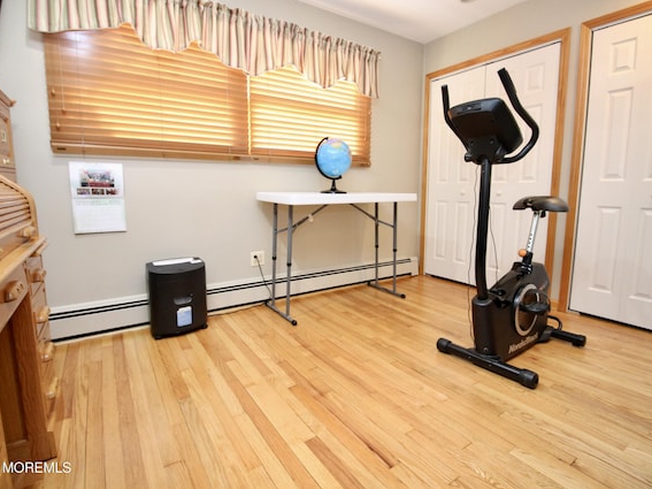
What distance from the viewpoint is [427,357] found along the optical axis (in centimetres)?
198

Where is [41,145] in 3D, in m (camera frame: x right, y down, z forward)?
(-1.59, -0.55, 2.00)

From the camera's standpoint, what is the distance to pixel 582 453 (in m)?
1.26

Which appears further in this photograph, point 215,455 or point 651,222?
point 651,222

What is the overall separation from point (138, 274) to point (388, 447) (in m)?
1.86

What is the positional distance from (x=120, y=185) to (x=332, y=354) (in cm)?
165

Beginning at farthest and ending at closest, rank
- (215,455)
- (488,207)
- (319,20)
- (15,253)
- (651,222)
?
(319,20) → (651,222) → (488,207) → (215,455) → (15,253)

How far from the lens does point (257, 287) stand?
2.80 metres

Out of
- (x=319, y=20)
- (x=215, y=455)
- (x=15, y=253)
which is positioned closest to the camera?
(x=15, y=253)

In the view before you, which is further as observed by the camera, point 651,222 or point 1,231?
point 651,222

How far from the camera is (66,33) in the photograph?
199 centimetres

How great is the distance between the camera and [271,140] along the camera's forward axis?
108 inches

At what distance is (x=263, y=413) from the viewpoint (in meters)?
1.48

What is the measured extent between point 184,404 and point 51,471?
471 mm

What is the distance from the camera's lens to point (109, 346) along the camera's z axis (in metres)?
2.07

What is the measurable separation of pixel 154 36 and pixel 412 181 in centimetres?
251

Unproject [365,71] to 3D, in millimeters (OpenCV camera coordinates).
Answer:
(336, -1482, 3084)

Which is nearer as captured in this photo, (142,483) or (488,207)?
(142,483)

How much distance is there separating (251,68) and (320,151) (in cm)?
75

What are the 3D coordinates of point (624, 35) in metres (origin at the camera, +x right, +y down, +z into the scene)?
(1.89, -1.32, 2.27)

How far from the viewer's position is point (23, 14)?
189 centimetres

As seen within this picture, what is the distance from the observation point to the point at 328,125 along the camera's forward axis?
119 inches

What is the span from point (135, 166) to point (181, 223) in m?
0.45
